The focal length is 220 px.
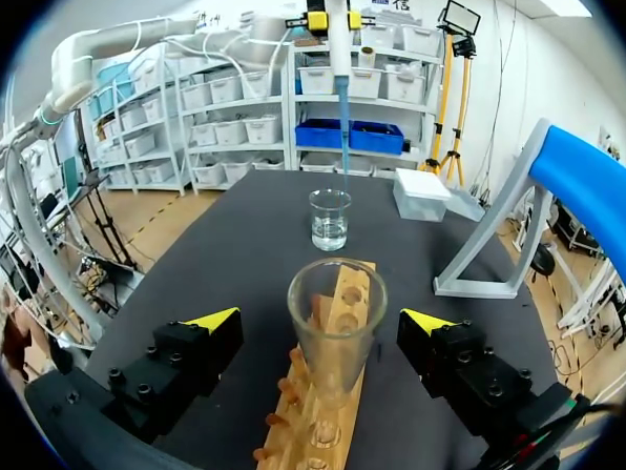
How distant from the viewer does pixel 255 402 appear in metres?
0.176

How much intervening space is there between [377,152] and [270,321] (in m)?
1.592

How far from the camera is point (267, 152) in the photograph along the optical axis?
2155mm

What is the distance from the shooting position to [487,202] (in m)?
2.028

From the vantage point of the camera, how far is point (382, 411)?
162mm

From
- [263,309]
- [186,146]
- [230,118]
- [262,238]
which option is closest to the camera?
[263,309]

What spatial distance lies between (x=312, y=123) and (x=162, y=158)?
224.2 cm

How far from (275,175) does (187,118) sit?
2330 millimetres

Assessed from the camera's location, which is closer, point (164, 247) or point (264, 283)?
point (264, 283)

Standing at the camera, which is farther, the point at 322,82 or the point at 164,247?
the point at 164,247

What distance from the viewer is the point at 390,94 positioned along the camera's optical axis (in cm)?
132.0

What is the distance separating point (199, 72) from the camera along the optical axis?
4.974 feet

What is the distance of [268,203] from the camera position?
0.497m

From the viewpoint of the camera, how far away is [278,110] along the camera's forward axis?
200.3 centimetres

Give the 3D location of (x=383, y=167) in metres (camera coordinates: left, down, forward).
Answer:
(-0.685, -0.654, 2.010)

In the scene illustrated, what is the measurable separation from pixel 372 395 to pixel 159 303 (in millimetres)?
317

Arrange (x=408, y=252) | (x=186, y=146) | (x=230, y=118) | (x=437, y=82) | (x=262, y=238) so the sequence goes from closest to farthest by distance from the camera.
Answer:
1. (x=408, y=252)
2. (x=262, y=238)
3. (x=437, y=82)
4. (x=186, y=146)
5. (x=230, y=118)

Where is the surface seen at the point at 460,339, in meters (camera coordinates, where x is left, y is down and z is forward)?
(-0.053, 0.038, 0.061)

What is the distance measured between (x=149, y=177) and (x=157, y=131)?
69.2cm

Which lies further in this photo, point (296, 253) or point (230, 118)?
point (230, 118)

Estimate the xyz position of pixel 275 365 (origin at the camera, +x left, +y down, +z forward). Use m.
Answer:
(0.042, 0.144, 0.213)

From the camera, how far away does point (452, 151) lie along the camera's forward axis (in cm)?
148.9

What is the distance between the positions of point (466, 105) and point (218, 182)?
2.666 metres
